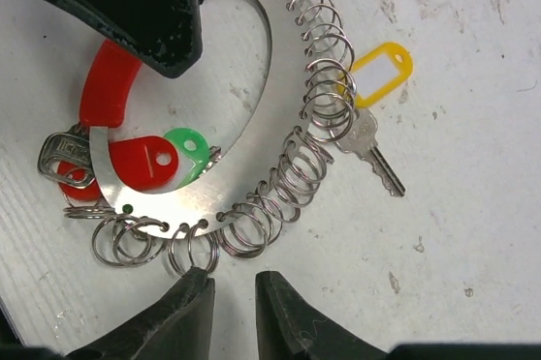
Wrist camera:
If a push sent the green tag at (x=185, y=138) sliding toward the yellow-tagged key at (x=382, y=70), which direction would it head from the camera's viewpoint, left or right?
right
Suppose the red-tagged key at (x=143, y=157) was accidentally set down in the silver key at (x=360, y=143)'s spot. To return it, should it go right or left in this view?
left
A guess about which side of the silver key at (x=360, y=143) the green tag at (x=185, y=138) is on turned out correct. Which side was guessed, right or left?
left
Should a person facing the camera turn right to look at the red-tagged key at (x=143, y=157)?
yes
